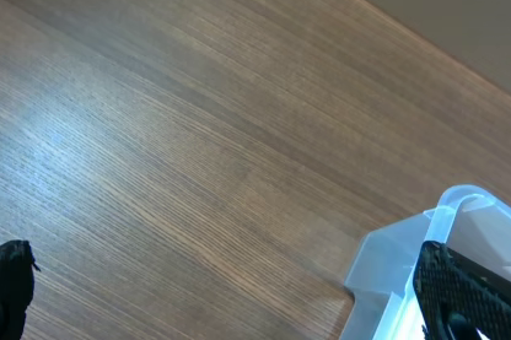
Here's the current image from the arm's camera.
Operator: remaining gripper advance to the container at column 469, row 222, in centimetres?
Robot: Close to 17.1 centimetres.
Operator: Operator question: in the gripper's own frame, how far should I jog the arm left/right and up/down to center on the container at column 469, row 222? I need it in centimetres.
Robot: Go 18.8 centimetres to the right and 13.5 centimetres down.
